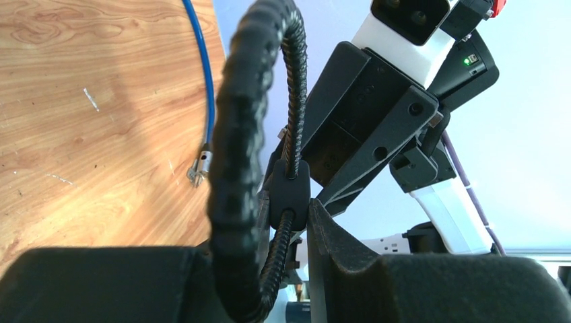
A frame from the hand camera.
What's the depth of pixel (145, 50) in this frame?
around 15 inches

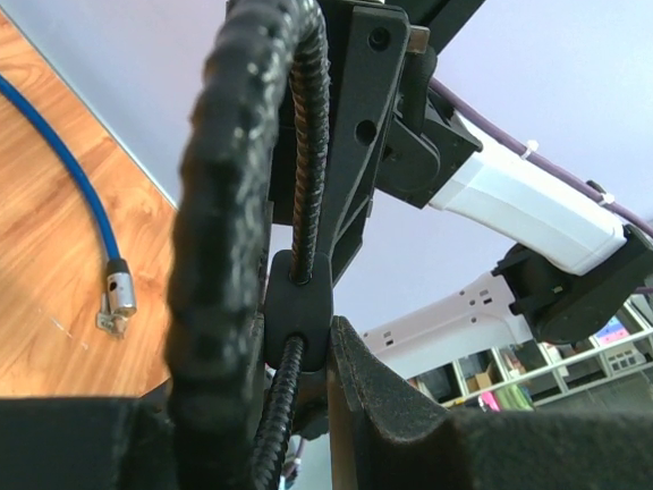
What's the depth of pixel (283, 192) in this frame?
around 8 inches

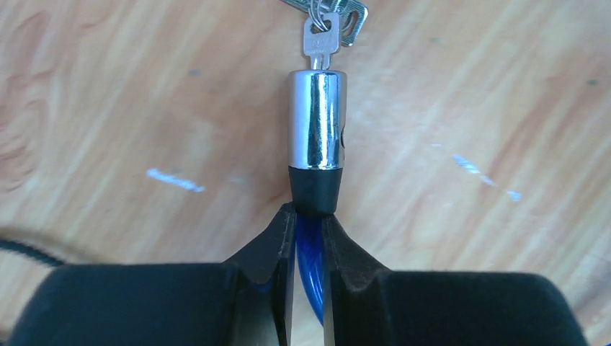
What's the depth of pixel (516, 200) in this frame?
around 6 inches

